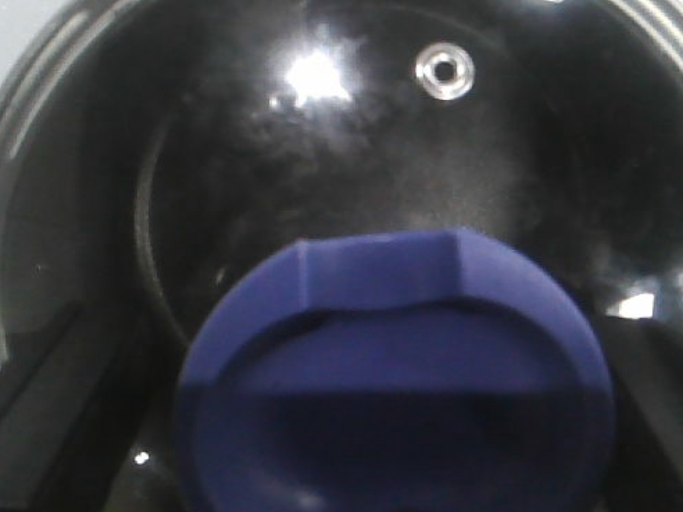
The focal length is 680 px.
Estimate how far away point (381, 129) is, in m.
0.226
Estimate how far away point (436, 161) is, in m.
0.231
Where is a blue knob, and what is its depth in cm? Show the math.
Location: (392, 405)
Opposite edges: (176, 398), (612, 398)
Span in pixels = 612 - 176 = 436 px
Actual span ~ 5.3 cm
Depth = focal length * actual span / span in pixels = 680 * 5.3 / 436 = 8.3 cm
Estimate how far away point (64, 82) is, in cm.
13.7
